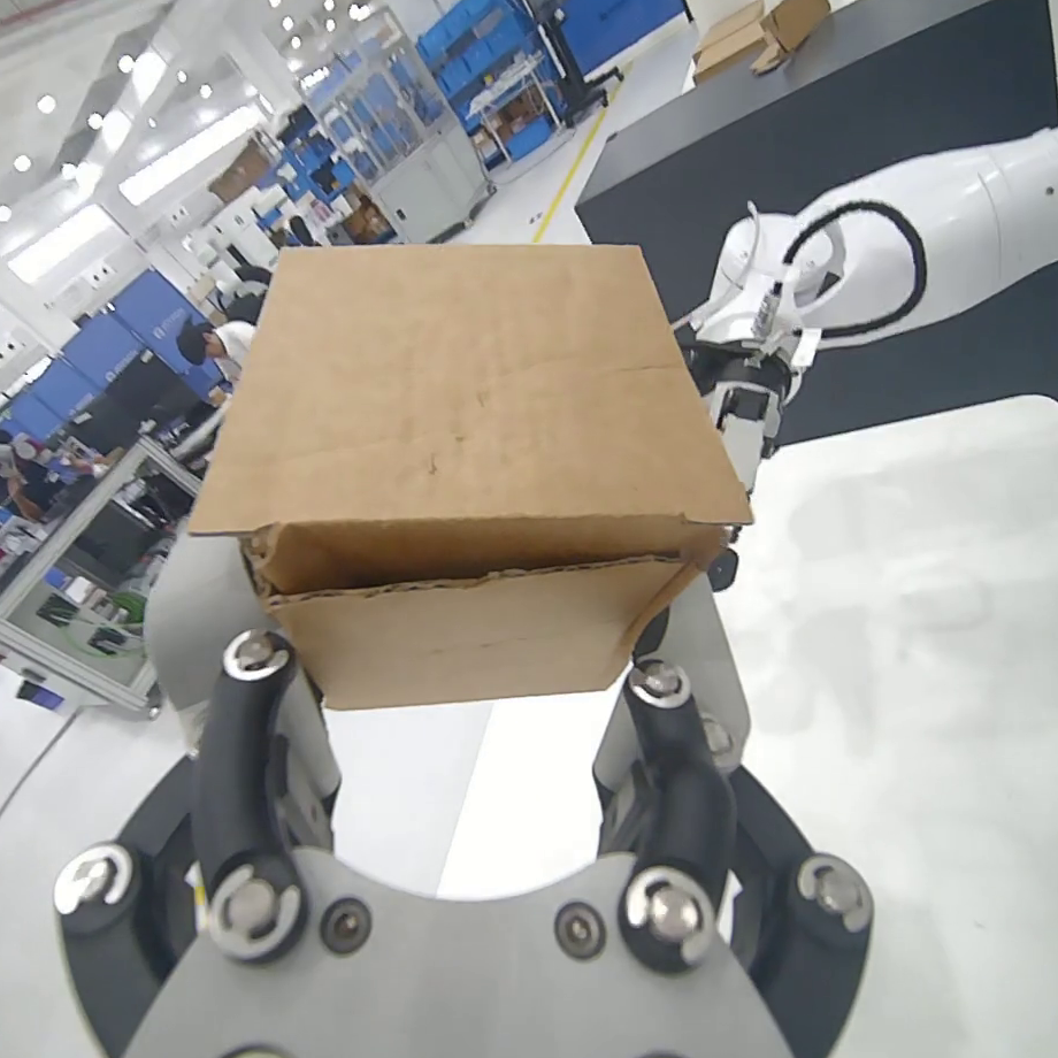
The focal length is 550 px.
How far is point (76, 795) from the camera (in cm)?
276.8
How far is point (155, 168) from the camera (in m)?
6.747
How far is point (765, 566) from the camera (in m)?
0.597
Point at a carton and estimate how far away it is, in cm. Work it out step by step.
Location: (455, 423)
Edge pixels: (202, 484), (734, 465)
Span in the image = √((734 − 202)² + (484 − 465)²) = 532 px
Physical span ≈ 8.5 cm
Distance = focal length × physical span / span in the image = 550 × 8.5 / 532 = 8.8 cm
